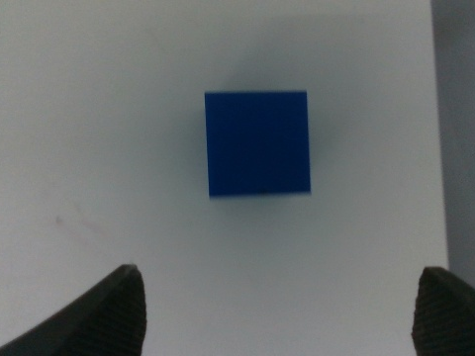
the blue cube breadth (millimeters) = 51
